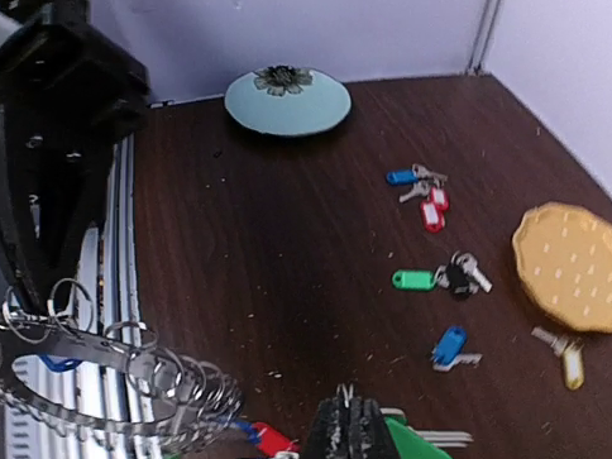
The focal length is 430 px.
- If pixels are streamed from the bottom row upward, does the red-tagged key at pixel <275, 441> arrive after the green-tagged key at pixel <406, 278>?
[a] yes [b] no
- b
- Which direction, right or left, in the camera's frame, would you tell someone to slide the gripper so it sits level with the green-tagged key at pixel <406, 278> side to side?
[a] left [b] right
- b
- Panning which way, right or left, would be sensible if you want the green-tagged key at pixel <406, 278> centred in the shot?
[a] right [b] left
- a
